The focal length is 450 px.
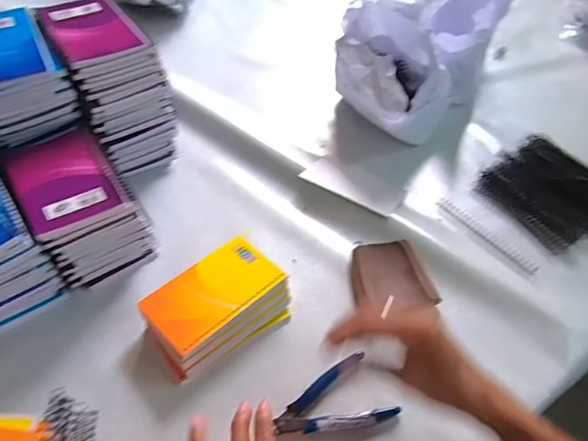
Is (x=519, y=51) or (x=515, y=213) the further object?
(x=519, y=51)

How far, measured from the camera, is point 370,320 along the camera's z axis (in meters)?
0.358

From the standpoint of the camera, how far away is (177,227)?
0.571 m

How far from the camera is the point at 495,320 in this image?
469 mm

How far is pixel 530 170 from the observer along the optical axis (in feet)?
1.965

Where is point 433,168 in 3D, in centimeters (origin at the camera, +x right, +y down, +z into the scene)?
(20.9, -7.5, 65.6)

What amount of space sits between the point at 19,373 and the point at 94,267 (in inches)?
5.09

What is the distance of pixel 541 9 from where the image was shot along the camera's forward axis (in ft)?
3.393

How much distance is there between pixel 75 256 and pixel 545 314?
0.502 meters

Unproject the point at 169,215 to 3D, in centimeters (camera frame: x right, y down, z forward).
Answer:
(-15.5, -0.4, 58.4)

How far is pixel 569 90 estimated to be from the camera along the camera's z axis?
2.512 ft

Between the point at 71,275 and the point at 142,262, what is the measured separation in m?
0.077

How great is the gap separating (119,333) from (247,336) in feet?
0.476

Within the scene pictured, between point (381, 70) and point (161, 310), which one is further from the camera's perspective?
point (381, 70)

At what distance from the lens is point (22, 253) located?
0.424m

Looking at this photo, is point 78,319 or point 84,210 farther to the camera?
point 78,319

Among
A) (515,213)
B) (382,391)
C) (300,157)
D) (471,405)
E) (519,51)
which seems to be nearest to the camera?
(471,405)

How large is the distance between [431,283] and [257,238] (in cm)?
21.7

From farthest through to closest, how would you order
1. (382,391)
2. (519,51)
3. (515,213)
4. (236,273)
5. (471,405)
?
(519,51), (515,213), (236,273), (382,391), (471,405)

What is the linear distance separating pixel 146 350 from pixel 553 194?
53.8 cm

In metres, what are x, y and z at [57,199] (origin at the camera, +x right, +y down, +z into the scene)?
(-0.224, -0.018, 0.450)

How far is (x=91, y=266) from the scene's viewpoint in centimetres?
49.2

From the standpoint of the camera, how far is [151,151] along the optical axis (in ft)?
2.032
